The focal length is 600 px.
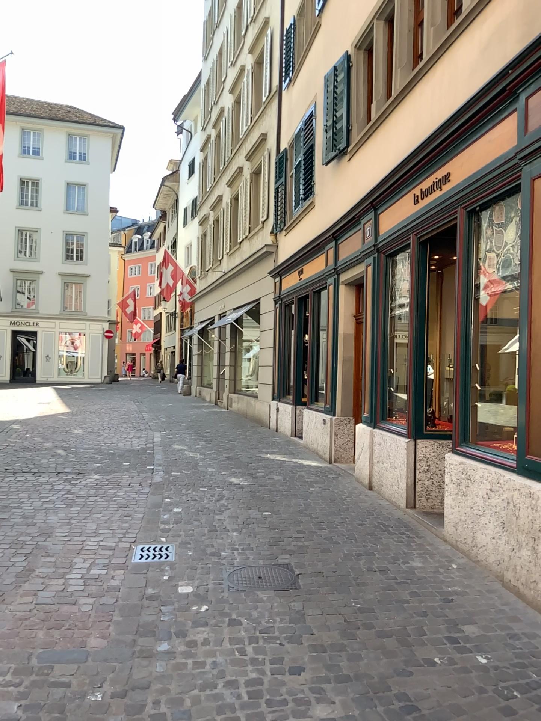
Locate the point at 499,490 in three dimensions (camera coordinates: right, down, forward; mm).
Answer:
(1612, 935, 4258)

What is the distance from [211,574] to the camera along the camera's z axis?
424 centimetres

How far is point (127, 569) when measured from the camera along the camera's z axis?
4293 mm

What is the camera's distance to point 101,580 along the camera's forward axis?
13.3 ft

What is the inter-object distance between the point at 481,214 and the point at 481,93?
2.95 ft

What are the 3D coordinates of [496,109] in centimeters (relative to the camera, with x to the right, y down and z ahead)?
(166, -184, 443)

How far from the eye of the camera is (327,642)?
3260 millimetres

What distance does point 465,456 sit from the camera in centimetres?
473

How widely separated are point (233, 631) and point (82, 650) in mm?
815

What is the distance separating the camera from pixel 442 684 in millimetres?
2861

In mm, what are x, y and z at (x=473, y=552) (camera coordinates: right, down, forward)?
(1534, 1473, 4562)

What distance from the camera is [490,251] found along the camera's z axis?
4785mm

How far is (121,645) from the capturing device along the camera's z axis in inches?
126

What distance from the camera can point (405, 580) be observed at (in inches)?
164
